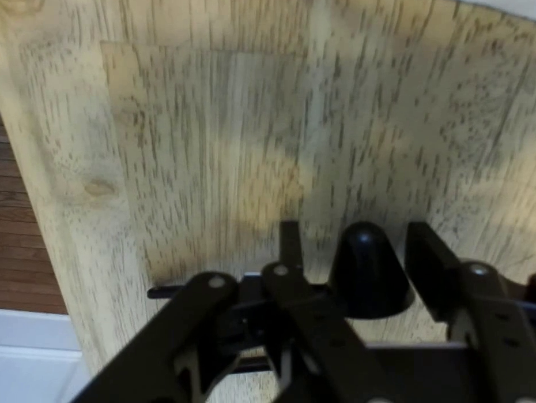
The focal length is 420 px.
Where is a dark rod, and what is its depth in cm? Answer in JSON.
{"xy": [252, 365], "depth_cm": 22.3}
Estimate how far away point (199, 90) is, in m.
0.137
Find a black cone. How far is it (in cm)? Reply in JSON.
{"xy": [374, 281], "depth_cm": 15.5}
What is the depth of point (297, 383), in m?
0.086
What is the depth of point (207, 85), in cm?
13.6
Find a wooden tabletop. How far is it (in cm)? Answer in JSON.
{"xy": [218, 137], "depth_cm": 14.6}
